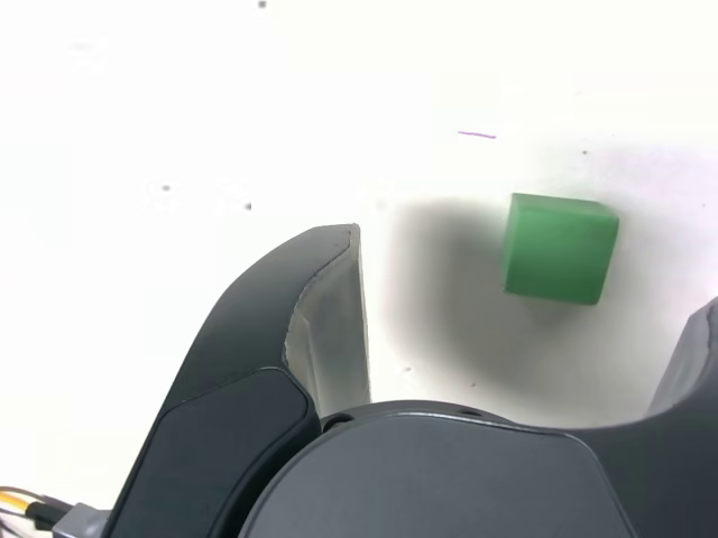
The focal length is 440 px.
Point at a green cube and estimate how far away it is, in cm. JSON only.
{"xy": [558, 248], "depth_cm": 18.8}
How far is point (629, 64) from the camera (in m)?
0.192
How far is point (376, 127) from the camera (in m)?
0.229
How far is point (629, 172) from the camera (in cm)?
20.6
